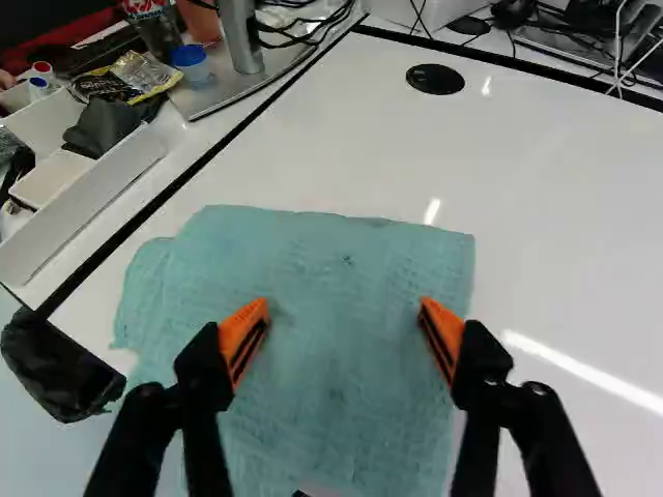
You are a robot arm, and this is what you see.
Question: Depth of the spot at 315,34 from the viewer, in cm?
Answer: I'd estimate 50.3 cm.

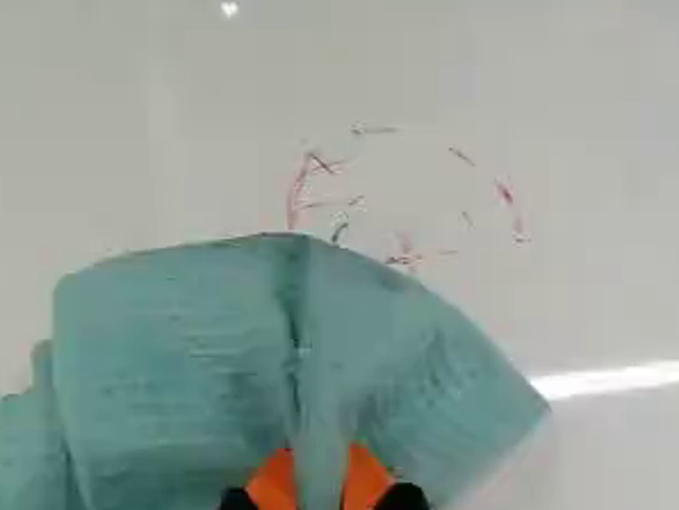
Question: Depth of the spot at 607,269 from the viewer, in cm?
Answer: I'd estimate 28.0 cm.

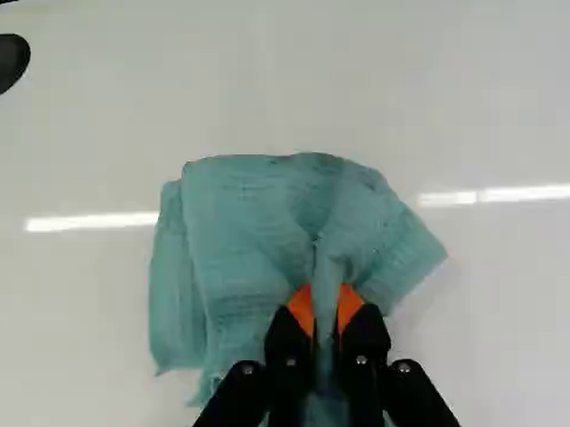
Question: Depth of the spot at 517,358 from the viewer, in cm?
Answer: I'd estimate 16.9 cm.

